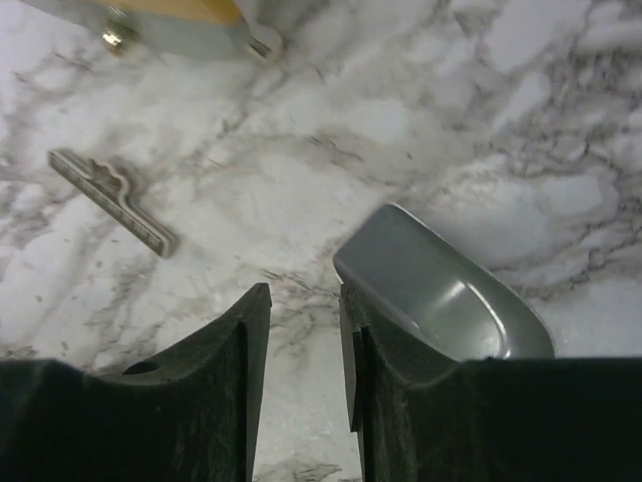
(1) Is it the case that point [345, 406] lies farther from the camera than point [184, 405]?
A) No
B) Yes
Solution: B)
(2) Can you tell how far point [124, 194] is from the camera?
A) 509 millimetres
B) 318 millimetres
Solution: B)
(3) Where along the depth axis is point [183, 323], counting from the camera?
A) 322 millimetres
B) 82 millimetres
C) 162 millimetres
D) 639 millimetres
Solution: A)
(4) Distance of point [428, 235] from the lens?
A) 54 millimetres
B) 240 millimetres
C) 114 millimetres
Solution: B)
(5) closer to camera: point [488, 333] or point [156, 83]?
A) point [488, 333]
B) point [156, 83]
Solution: A)
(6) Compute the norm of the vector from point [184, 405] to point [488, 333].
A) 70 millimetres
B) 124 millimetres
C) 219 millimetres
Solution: C)
